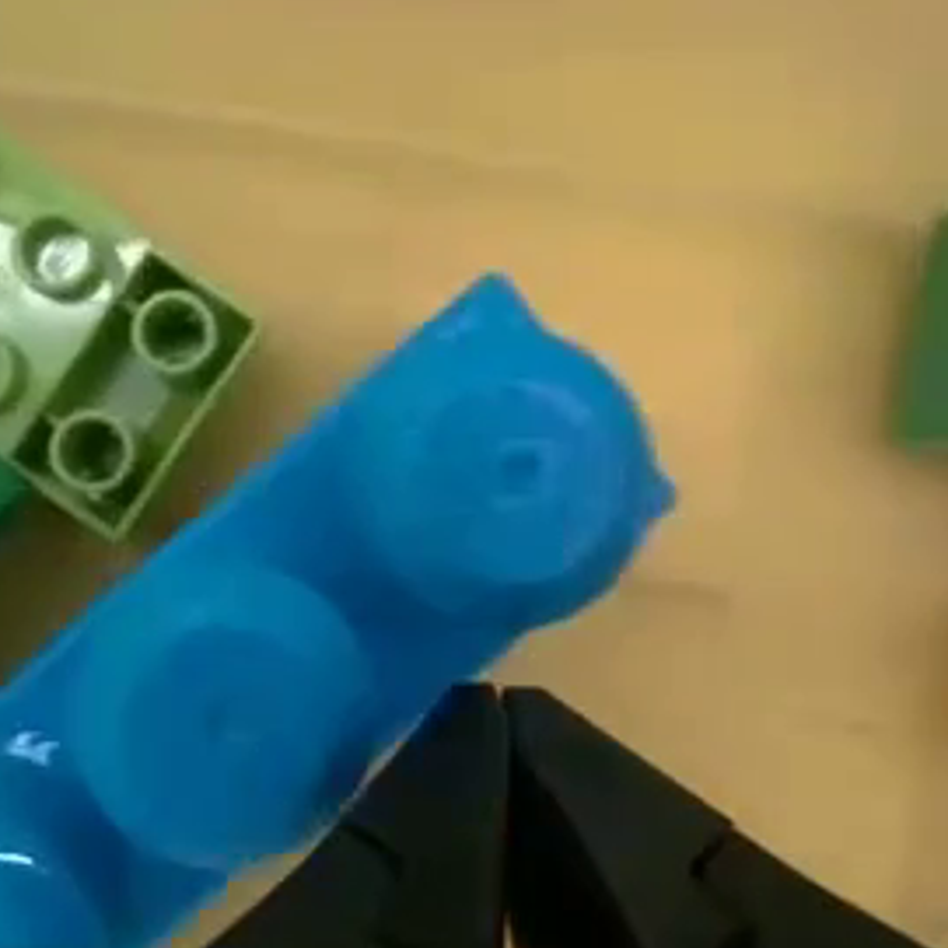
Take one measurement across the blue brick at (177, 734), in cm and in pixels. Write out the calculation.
Real size ≈ 2.7 cm
Opposite edges: (79, 617), (277, 853)
Apparent size = √((277 − 79)² + (853 − 617)²) = 308 px
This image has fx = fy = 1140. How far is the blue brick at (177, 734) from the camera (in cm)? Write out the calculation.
Distance from the camera = focal length × real size / apparent size = 1140 × 2.7 / 308 = 10.0 cm
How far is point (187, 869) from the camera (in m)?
0.099
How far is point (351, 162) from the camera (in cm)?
15.2
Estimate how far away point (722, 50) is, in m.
0.156
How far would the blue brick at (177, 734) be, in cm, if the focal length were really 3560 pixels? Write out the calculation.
Distance from the camera = focal length × real size / apparent size = 3560 × 2.7 / 308 = 31.2 cm
